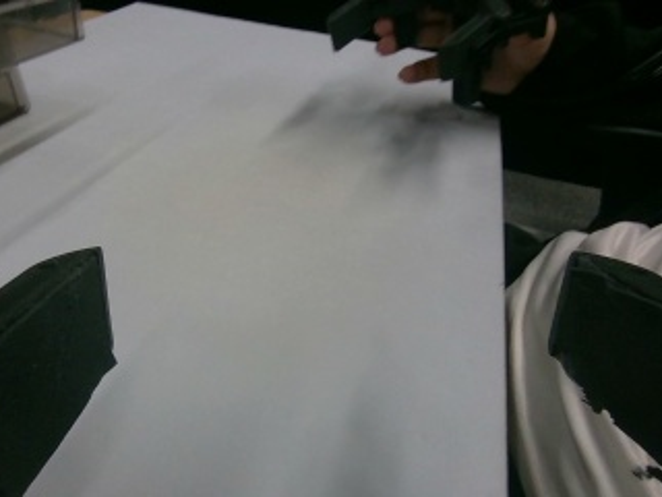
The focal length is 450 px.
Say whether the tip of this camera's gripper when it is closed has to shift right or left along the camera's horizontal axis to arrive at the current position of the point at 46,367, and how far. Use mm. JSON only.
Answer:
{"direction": "left", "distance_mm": 42}

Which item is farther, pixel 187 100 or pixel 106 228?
pixel 187 100

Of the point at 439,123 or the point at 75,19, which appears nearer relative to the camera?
the point at 75,19

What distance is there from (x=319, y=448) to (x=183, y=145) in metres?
0.244

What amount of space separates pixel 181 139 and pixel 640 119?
38.7 centimetres

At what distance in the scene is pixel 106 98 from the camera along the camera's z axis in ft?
1.231

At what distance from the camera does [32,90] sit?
37.0 cm

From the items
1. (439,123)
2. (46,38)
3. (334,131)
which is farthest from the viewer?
(439,123)

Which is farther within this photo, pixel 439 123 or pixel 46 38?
pixel 439 123

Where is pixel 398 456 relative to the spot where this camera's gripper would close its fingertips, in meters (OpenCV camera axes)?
(0.027, 0.071, 0.058)

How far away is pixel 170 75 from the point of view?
0.429 meters

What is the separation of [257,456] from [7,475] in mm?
116

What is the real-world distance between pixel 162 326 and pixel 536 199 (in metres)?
1.485

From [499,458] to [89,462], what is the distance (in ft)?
0.500

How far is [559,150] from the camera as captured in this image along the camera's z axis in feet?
1.484

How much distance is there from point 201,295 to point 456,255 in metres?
0.148

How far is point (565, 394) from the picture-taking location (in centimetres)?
21.1

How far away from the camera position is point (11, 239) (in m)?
0.229

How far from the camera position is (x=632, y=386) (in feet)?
0.246

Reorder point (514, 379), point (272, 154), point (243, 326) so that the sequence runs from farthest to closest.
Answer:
1. point (272, 154)
2. point (514, 379)
3. point (243, 326)

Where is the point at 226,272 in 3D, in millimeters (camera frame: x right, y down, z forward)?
(-56, 13, 234)

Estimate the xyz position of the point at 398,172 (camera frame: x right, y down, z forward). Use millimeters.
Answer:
(49, -56, 337)

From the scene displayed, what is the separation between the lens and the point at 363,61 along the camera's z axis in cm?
52.5

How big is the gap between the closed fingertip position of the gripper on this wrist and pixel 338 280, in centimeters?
12.7

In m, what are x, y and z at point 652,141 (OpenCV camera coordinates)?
(0.270, -0.090, 0.405)

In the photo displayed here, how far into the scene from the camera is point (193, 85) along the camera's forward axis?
41.5 cm

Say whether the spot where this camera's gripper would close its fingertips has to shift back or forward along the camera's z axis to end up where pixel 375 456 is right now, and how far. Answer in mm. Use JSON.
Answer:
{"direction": "forward", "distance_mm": 57}
